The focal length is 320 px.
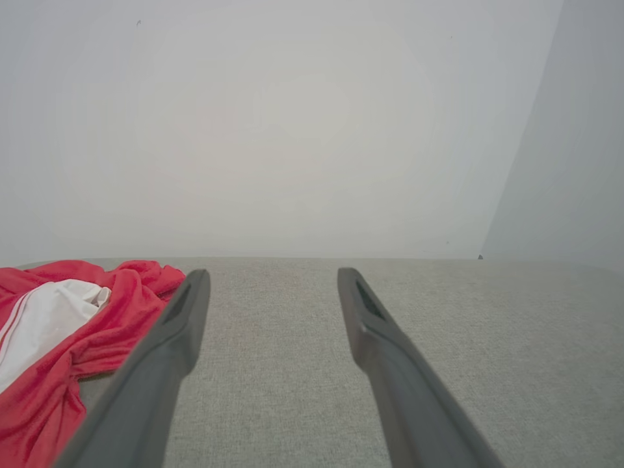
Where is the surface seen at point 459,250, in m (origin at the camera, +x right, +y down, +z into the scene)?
(0.355, 0.041, 0.808)

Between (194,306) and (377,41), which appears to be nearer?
(194,306)

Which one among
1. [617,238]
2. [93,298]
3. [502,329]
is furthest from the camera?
[617,238]

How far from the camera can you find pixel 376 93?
620 mm

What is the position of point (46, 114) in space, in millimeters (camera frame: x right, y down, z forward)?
(-455, -208, 499)

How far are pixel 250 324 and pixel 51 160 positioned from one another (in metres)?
0.509

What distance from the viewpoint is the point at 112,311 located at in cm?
25.2

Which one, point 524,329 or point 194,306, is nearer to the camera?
point 194,306

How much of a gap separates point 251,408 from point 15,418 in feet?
0.512

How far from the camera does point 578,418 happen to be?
0.875 ft

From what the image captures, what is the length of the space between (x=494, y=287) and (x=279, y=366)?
13.24 inches

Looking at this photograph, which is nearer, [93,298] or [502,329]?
[93,298]

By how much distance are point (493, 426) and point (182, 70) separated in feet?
2.048

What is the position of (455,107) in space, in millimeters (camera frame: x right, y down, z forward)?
(282, -250, 666)

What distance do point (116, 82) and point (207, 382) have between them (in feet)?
1.706

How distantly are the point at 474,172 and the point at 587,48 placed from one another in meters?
0.344

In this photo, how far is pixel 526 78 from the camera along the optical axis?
2.219 feet

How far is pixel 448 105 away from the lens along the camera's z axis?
0.662 metres

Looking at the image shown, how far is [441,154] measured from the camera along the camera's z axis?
27.47 inches

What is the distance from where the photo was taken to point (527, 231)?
2.946 ft

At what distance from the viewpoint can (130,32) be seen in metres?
0.488

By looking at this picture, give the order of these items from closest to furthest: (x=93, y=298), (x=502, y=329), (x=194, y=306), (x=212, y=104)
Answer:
(x=194, y=306) → (x=93, y=298) → (x=502, y=329) → (x=212, y=104)

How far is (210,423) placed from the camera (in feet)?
0.720
